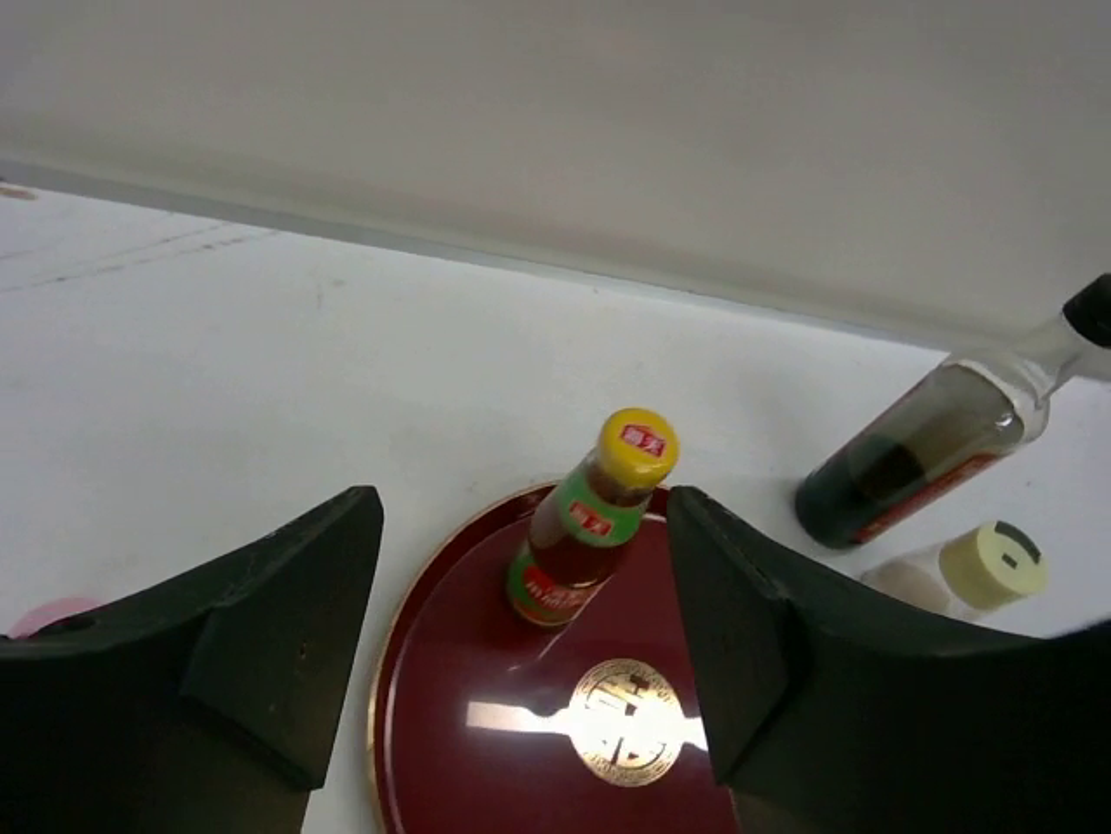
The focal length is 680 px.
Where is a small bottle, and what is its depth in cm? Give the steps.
Position in the image: (584, 525)
Endpoints: (549, 493), (631, 538)
Apparent size = √((631 − 549)² + (538 − 493)²) = 94 px
Actual size ≈ 4.5 cm
Distance = focal length × actual size / apparent size = 680 × 4.5 / 94 = 32.6 cm
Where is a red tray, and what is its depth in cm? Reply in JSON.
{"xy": [514, 728], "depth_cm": 38.4}
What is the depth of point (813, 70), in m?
0.449
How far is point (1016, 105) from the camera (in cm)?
46.4
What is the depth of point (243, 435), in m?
0.444
